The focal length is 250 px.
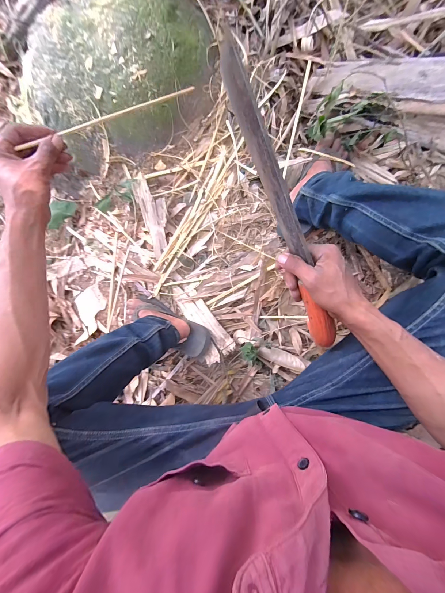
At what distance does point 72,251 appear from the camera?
751 millimetres

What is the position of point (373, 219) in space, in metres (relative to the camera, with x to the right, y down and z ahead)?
(0.237, -0.121, 0.393)

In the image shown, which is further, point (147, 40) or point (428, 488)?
point (147, 40)

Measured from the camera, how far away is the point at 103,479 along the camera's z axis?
1.002ft

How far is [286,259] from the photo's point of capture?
1.038 feet

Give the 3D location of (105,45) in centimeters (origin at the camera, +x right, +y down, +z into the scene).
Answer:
(-25.1, -53.8, 53.8)

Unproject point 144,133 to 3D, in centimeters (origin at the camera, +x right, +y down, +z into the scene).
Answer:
(-19.0, -39.6, 60.9)

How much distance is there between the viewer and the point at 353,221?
0.43m

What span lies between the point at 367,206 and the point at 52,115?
0.71 meters

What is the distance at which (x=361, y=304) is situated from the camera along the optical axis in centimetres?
28.4

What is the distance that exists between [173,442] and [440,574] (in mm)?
296

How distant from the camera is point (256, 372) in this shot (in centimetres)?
62.0

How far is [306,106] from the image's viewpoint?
2.050ft

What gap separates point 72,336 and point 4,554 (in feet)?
2.51

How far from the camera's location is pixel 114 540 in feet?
0.51

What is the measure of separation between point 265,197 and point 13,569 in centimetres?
65.2

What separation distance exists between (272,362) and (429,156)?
0.56m

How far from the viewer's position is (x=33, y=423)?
245 mm

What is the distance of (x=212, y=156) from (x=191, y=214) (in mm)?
154

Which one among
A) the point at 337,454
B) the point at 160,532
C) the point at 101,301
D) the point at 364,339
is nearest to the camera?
the point at 160,532

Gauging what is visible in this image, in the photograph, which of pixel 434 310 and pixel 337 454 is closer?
pixel 337 454

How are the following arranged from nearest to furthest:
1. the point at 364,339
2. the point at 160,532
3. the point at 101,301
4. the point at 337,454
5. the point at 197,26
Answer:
1. the point at 160,532
2. the point at 337,454
3. the point at 364,339
4. the point at 197,26
5. the point at 101,301

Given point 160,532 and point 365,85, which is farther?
point 365,85
